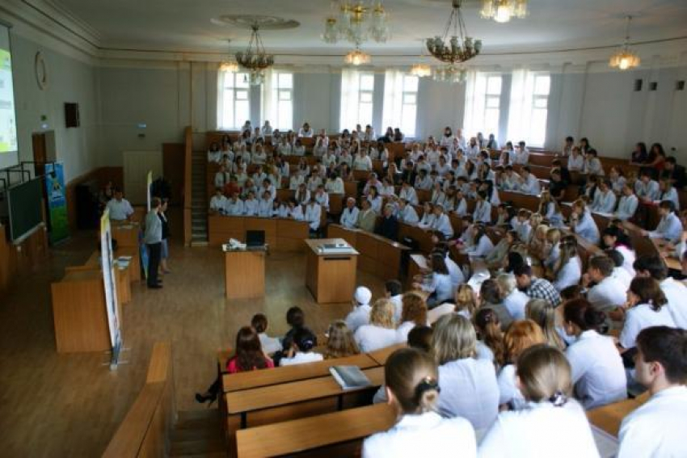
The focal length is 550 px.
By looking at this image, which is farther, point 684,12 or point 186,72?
point 186,72

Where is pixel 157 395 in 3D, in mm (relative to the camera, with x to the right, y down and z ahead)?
(-1415, 1264, 4195)

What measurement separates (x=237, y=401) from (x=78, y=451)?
263cm

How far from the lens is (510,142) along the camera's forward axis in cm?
1516

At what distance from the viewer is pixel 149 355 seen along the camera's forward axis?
23.2 ft

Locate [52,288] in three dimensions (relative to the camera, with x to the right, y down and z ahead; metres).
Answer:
(-3.54, 0.73, 6.72)

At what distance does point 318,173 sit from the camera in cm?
1400

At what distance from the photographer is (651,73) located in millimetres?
12961

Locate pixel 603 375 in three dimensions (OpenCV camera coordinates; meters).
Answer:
(1.68, 0.95, 3.58)

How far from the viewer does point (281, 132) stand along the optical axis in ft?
60.0

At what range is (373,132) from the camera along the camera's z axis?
59.0ft

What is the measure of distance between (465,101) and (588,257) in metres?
10.6

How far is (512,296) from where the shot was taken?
5.28 m

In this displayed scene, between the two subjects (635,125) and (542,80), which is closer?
(635,125)

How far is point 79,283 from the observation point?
22.4 ft

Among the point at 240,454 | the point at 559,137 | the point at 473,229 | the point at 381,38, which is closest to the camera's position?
the point at 240,454

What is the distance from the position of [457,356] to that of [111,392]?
4538 mm

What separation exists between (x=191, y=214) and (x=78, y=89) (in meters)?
4.95

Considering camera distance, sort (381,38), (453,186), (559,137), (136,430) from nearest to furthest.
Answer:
(136,430) < (381,38) < (453,186) < (559,137)

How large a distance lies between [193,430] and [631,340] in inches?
148

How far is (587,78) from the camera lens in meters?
14.5

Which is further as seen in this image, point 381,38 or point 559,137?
point 559,137

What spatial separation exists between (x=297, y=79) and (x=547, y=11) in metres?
10.1
